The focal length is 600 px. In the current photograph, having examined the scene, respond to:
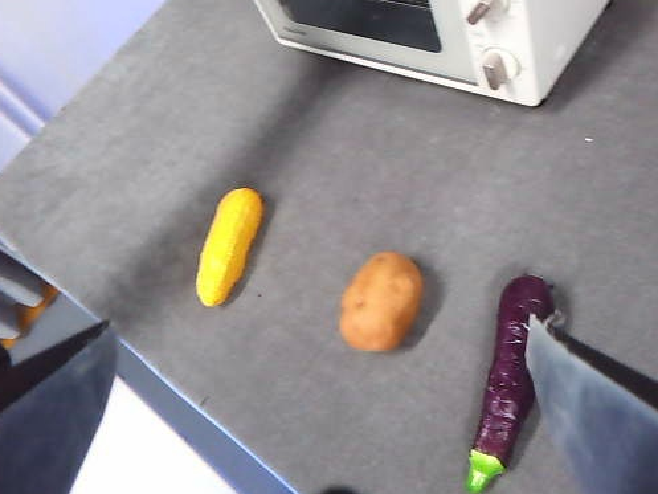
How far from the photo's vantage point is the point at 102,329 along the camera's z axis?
0.349 feet

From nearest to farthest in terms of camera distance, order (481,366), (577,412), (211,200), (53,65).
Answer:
(577,412) < (481,366) < (211,200) < (53,65)

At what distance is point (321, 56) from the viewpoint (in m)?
0.756

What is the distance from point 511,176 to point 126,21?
1.334 meters

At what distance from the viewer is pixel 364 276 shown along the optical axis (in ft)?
1.697

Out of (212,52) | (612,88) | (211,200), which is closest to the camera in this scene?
(612,88)

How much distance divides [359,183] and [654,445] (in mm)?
563

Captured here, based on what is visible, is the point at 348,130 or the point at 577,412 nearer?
the point at 577,412

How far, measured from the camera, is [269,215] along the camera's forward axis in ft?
2.152

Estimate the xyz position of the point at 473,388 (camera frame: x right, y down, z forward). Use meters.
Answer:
(0.024, 0.023, 0.100)

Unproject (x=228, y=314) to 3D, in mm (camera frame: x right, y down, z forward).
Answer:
(-102, 69, 611)

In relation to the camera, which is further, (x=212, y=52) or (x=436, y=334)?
(x=212, y=52)

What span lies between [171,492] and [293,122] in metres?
0.650

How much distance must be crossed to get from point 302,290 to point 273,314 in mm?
37

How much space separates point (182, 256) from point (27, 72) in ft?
3.511

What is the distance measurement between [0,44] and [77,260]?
94.4 centimetres

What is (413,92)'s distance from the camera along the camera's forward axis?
66.8 cm

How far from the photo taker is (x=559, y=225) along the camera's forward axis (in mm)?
528

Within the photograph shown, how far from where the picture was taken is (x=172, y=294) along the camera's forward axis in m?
0.650

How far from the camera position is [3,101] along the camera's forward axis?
4.710 ft

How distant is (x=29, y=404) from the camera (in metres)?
0.083

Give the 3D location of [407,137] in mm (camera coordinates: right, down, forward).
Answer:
(84, -119, 640)
